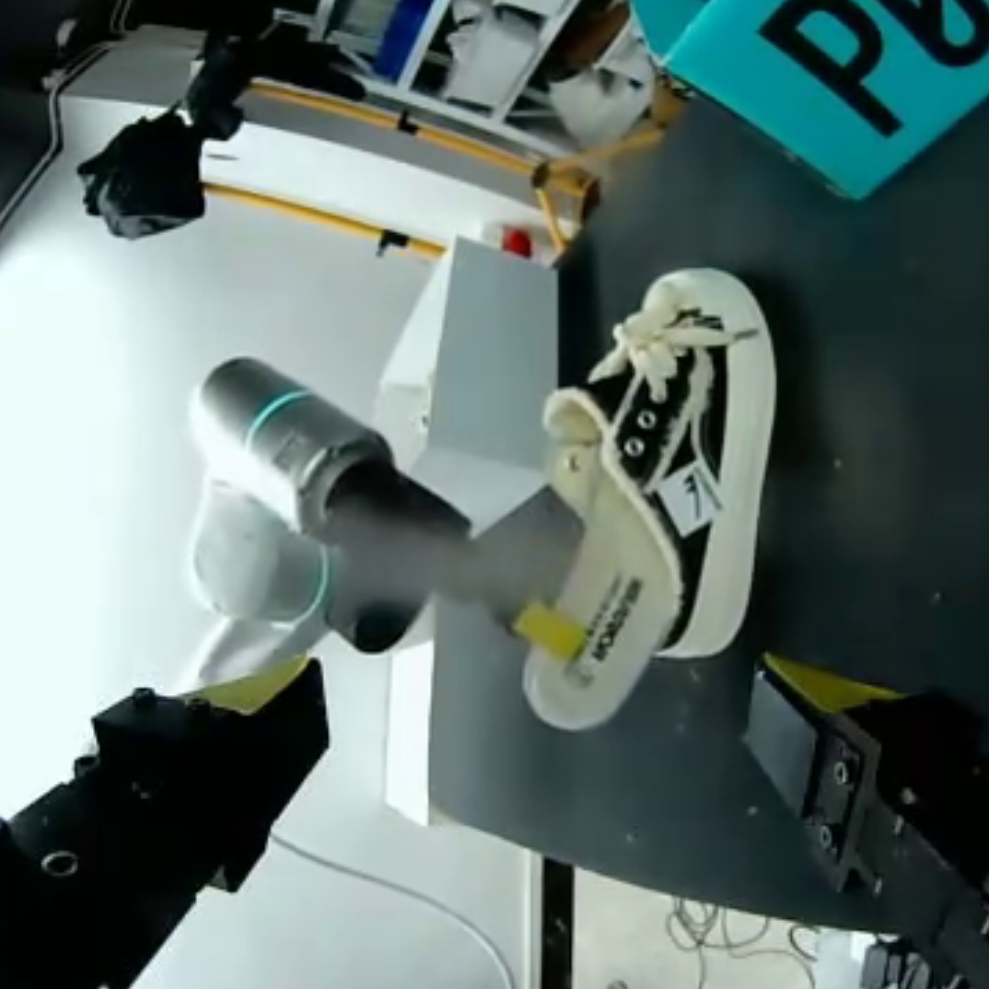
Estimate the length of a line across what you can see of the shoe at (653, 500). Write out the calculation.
Actual span: about 12.6 cm
Edge pixels: (556, 493), (757, 508)
Span in pixels = sqrt((757 - 556)^2 + (508 - 493)^2) = 202 px
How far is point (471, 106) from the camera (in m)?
2.15
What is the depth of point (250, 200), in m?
1.40
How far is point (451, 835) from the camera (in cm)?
149.5
